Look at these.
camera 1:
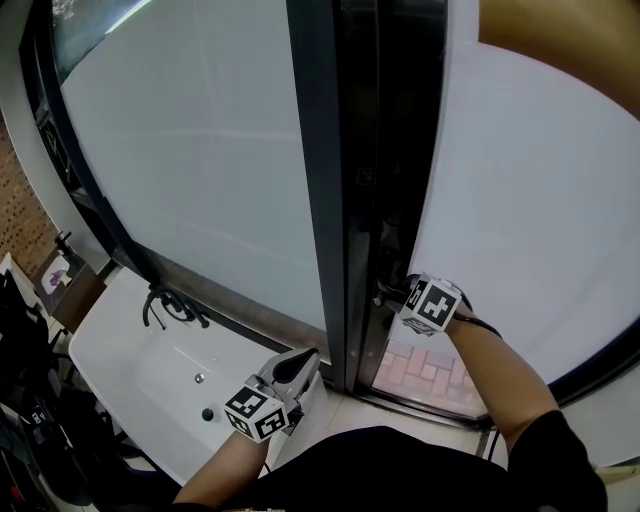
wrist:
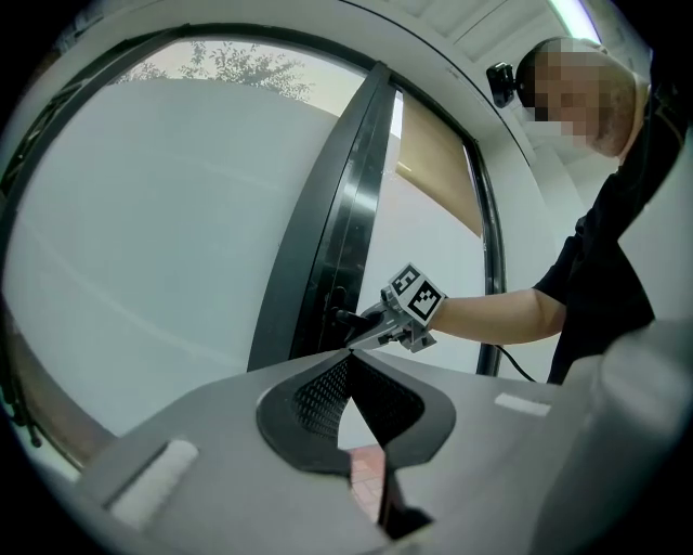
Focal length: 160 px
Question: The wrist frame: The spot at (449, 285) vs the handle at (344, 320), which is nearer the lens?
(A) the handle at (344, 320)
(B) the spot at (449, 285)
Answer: (A) the handle at (344, 320)

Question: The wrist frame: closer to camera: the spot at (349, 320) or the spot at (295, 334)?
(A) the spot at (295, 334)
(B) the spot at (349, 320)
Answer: (A) the spot at (295, 334)

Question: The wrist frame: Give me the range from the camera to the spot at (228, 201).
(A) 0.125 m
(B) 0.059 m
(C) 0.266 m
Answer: (C) 0.266 m

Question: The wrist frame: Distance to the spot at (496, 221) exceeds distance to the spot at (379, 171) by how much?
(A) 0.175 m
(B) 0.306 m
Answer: (B) 0.306 m

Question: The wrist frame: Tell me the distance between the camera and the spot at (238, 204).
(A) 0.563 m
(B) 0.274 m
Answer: (B) 0.274 m

